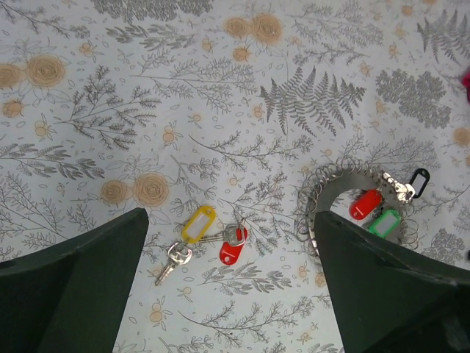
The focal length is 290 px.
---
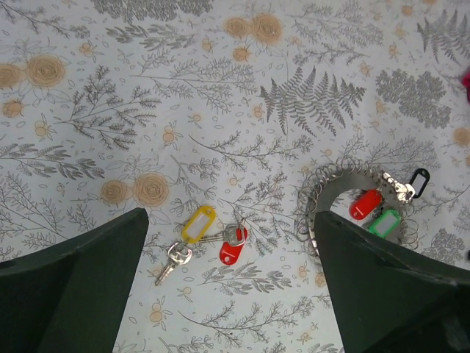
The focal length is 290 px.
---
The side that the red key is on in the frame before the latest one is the right.
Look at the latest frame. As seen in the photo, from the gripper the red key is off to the right.
